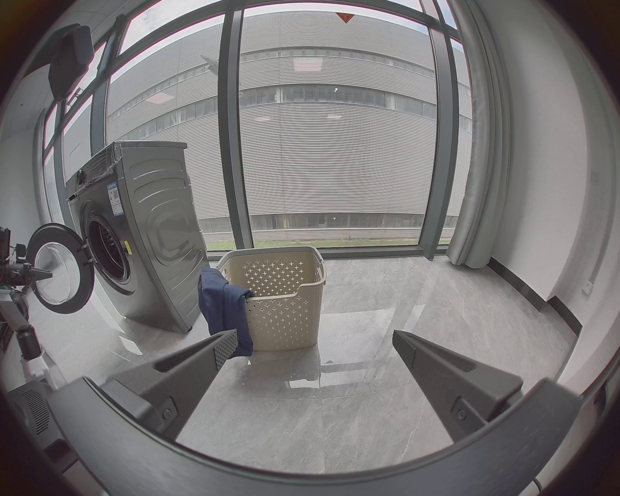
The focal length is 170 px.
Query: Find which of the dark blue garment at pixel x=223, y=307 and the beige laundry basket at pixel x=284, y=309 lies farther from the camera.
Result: beige laundry basket
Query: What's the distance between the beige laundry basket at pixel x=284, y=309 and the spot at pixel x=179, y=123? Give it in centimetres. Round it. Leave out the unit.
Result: 139
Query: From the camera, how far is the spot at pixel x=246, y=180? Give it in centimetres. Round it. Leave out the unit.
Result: 107
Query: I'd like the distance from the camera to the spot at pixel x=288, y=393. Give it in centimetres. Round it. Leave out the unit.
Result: 46
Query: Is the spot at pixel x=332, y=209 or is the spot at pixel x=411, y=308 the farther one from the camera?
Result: spot at pixel x=332, y=209
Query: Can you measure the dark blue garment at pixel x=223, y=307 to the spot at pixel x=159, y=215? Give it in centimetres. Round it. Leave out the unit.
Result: 46
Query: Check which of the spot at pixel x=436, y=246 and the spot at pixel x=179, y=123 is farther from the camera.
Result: spot at pixel x=436, y=246
